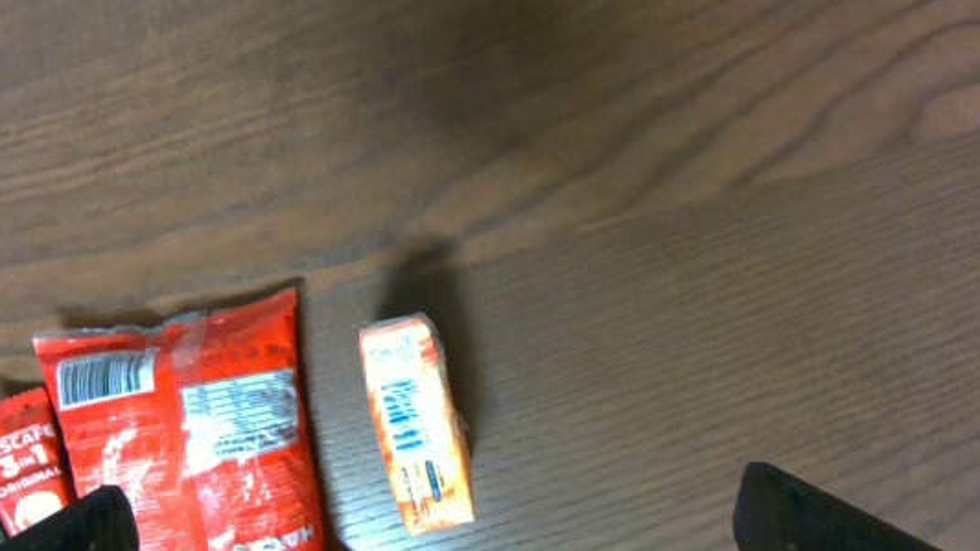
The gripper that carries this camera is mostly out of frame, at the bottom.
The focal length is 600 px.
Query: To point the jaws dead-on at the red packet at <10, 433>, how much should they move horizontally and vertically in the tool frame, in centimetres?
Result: left by 17.3 centimetres, down by 8.0 centimetres
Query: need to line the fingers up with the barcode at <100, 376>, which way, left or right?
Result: left
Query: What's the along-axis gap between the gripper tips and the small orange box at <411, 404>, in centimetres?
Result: 10.3 centimetres
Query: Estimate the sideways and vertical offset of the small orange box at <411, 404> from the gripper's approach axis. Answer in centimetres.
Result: left by 0.4 centimetres, down by 4.5 centimetres
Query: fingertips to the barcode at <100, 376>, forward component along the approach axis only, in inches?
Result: 5.2 inches
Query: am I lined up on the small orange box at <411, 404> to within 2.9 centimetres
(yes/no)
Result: no
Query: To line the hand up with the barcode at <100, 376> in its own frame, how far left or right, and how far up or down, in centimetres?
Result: left by 12.8 centimetres, down by 5.2 centimetres
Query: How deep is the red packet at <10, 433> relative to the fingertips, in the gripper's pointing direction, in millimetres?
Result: 132 millimetres
